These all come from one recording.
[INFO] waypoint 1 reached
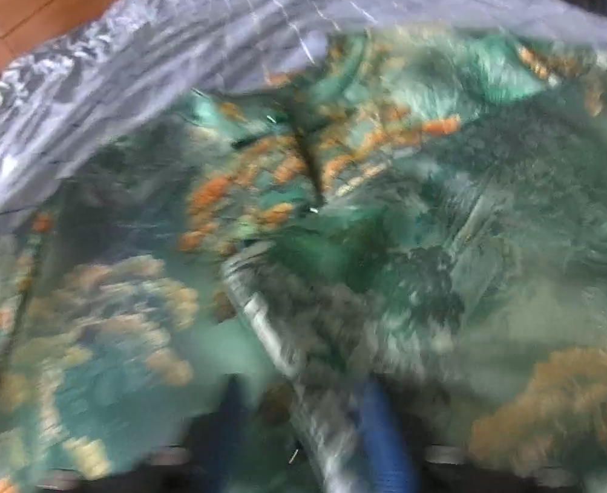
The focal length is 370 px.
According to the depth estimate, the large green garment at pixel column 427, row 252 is 13.8 cm from the camera.
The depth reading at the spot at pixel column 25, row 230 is 23.2 cm.
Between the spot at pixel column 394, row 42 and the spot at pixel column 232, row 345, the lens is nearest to the spot at pixel column 232, row 345.
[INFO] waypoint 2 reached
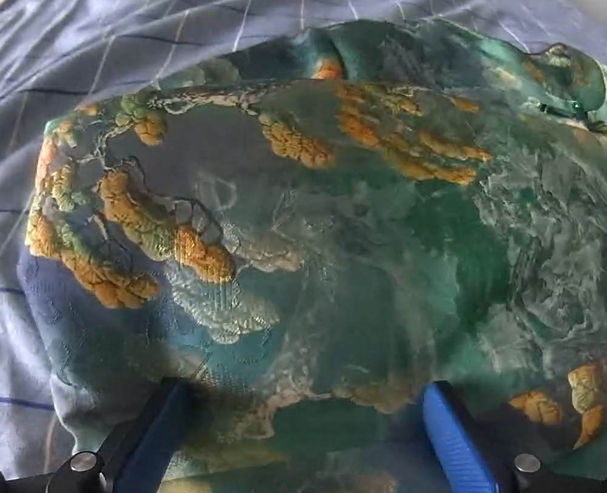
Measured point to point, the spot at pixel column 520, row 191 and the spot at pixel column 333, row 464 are 11.4 cm apart.
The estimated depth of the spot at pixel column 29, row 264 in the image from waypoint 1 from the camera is 20.2 cm.
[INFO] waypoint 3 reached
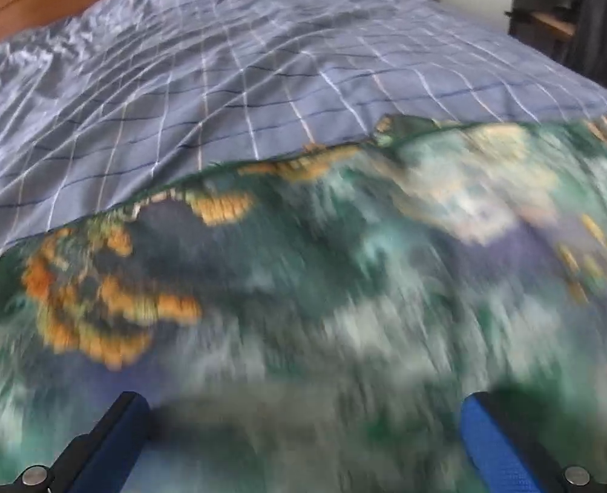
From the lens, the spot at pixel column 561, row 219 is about 14.2 cm away.
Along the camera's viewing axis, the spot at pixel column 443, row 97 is 34.8 cm out.
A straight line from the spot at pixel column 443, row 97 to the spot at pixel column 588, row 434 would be 35.1 cm long.
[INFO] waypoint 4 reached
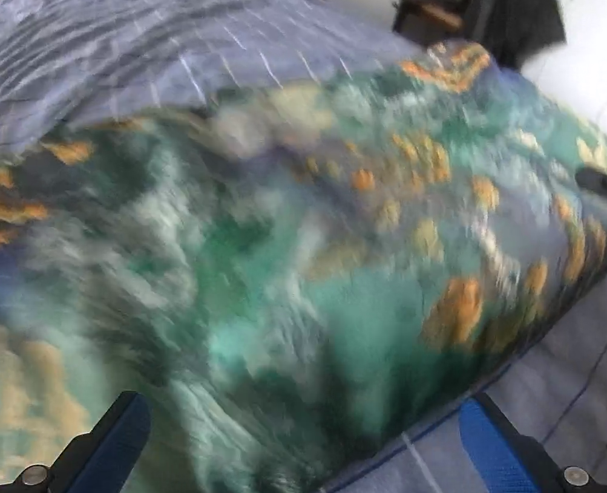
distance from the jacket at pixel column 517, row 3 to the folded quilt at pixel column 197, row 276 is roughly 187.0 cm
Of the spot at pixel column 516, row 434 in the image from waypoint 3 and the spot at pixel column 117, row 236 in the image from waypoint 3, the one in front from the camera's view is the spot at pixel column 516, row 434 in the image from waypoint 3.
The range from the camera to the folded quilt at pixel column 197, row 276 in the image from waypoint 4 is 15.6 cm.
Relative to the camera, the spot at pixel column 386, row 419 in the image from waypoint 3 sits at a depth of 9.8 cm.
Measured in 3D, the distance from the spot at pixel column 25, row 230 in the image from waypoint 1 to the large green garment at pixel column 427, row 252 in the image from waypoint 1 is 28.1 cm.
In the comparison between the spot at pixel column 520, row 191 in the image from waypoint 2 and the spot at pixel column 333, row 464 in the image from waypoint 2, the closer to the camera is the spot at pixel column 333, row 464 in the image from waypoint 2.
